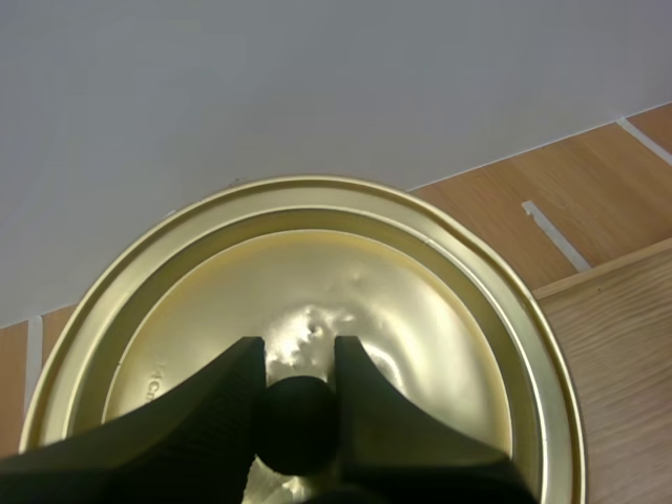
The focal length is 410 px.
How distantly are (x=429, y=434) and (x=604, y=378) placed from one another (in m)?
0.28

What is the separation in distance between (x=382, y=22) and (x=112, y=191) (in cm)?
20.8

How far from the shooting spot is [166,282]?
0.15 metres

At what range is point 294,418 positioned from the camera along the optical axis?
4.34 inches

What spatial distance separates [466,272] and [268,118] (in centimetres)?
18.8

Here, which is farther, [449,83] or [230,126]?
[449,83]

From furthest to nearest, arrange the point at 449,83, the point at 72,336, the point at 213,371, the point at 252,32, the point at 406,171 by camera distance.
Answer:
the point at 406,171 → the point at 449,83 → the point at 252,32 → the point at 72,336 → the point at 213,371

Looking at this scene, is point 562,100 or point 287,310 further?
point 562,100

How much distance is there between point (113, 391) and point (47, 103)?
0.17 m

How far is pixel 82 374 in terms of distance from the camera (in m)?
0.13

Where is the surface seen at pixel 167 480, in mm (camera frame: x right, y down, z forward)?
(-28, 37, 65)

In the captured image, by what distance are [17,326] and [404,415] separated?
0.39 metres

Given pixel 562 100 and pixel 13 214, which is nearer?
pixel 13 214

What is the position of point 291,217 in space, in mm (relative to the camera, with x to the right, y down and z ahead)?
(-20, -12, 154)

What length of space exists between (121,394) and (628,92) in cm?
50.7

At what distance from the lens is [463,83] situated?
31.9cm

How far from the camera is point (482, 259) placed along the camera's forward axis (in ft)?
0.48

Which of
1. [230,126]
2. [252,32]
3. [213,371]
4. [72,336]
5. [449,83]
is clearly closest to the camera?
[213,371]

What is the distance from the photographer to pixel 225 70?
0.24 metres

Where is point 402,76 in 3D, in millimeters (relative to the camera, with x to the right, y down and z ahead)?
(42, -125, 291)

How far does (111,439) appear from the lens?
64mm

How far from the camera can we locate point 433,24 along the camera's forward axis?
266 mm

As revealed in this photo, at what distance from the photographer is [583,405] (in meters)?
0.27
